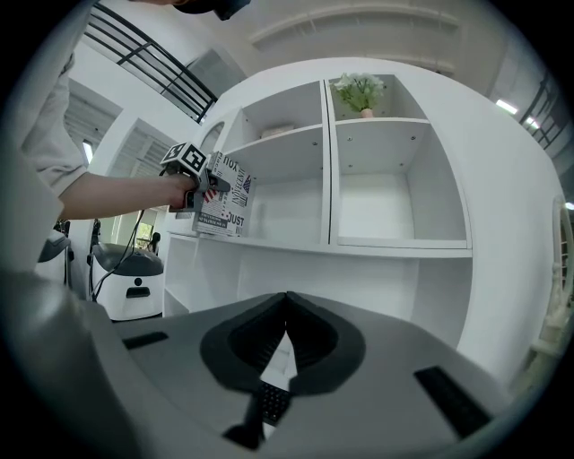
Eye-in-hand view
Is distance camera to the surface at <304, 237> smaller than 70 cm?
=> yes
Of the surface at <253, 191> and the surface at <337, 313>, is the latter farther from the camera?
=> no
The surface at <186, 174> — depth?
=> 26.4 cm
